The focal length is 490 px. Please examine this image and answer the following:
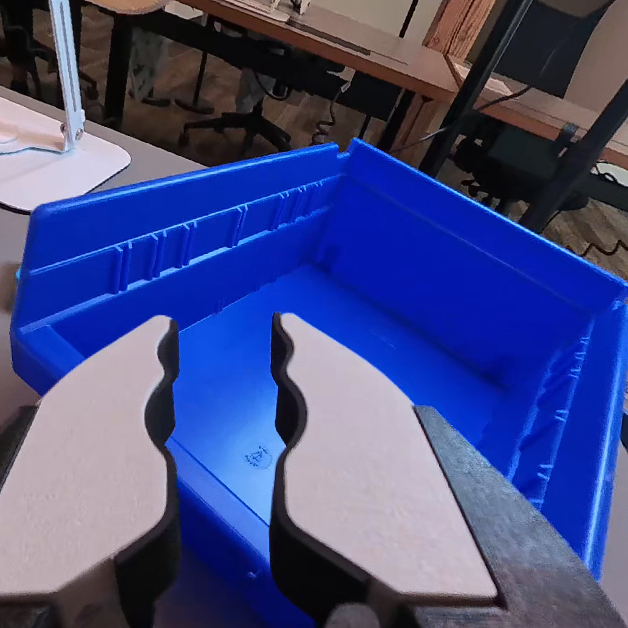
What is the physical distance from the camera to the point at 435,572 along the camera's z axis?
0.218 feet

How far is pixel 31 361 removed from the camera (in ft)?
0.601

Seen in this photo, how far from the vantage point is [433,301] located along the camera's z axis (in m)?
0.406

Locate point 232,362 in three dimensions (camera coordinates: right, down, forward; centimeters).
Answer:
(-5.4, 3.2, 30.1)

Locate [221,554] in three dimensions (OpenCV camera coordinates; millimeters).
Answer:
(-34, 87, 165)

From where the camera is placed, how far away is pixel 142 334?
11.0cm

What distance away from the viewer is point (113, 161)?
44.3 centimetres

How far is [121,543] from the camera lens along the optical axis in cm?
6.2

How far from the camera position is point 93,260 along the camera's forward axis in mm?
206

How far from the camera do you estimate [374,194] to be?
0.395 metres

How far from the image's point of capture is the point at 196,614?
0.180 meters
